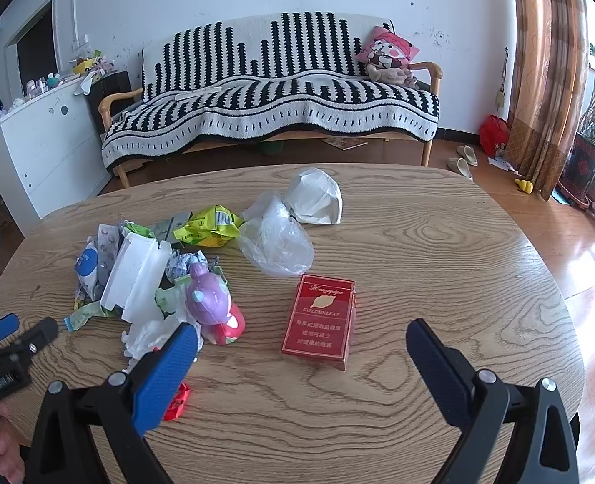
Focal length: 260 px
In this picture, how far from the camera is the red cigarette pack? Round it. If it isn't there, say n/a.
9 inches
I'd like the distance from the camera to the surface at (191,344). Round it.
4 inches
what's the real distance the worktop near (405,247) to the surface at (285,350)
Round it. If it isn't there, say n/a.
8 inches
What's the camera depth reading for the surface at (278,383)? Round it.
8 inches
